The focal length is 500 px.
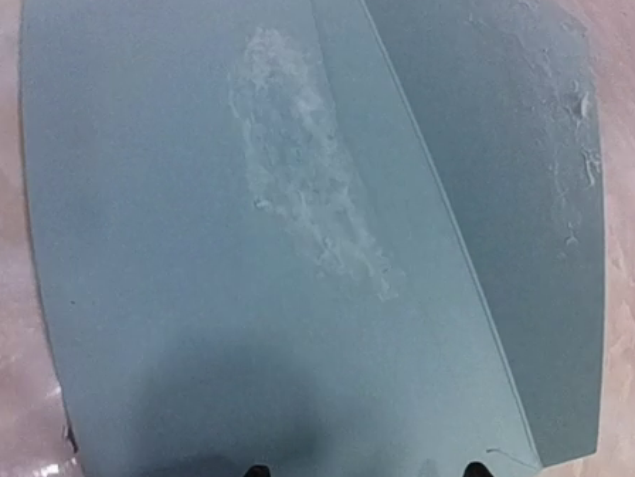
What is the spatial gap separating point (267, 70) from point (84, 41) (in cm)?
5.1

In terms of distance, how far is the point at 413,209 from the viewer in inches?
5.33

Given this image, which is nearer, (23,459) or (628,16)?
(23,459)

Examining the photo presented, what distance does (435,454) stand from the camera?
0.114 metres

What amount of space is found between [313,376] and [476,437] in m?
0.048

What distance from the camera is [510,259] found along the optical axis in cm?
14.4

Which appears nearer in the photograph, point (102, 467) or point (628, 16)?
point (102, 467)

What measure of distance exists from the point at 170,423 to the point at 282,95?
3.37 inches

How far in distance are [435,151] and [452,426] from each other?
0.262 feet

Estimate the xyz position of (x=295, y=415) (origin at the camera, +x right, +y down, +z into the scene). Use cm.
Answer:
(-0.5, 3.9, 10.5)

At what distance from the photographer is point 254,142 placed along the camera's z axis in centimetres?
12.2

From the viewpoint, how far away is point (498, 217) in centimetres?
14.8

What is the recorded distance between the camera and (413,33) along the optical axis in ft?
0.532

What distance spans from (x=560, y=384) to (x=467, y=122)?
8.9cm

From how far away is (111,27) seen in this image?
0.119 meters

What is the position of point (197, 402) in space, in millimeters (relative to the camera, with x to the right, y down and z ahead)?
(-25, 34, 99)

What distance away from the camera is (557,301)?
0.147 metres

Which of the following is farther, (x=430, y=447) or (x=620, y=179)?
(x=620, y=179)

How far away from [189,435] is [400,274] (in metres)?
0.065

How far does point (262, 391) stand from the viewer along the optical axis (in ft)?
0.344

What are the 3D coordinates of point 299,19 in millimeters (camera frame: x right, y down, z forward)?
(-6, -66, 142)

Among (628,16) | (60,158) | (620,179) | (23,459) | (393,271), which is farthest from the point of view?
(628,16)

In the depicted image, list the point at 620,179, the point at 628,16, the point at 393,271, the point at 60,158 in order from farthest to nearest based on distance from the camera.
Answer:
the point at 628,16 > the point at 620,179 > the point at 393,271 > the point at 60,158
